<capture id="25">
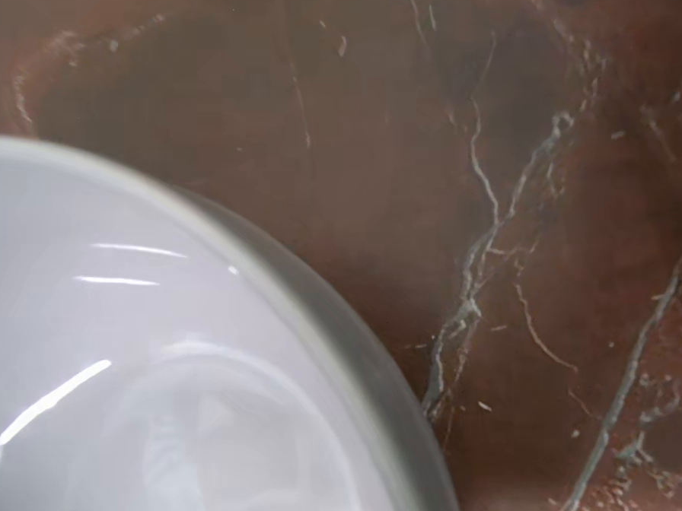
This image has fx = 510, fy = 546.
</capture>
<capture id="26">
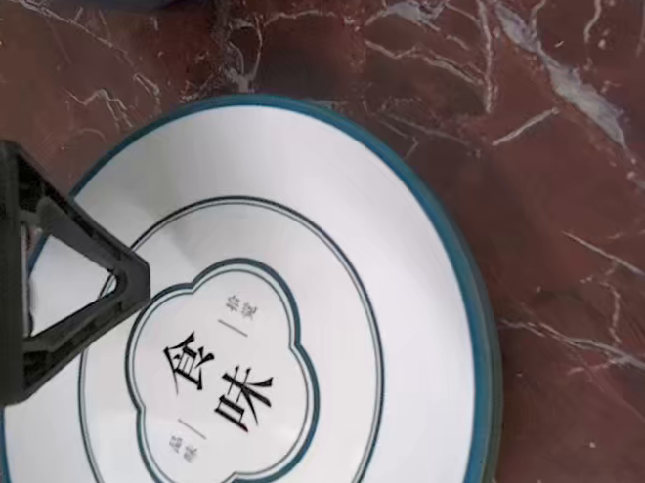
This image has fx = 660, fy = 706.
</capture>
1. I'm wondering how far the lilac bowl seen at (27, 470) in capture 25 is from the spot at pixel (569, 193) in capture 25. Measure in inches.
5.6 inches
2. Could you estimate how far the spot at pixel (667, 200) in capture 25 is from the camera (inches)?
4.5 inches
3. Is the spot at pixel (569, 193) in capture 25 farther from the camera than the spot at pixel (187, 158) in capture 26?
no
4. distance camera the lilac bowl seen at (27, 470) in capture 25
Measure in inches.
5.1 inches
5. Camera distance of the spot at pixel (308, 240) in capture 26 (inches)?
9.5 inches
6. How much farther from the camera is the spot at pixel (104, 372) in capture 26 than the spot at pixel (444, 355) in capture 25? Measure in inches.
5.4 inches
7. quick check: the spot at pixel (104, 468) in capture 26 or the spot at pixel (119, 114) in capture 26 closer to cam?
the spot at pixel (104, 468) in capture 26
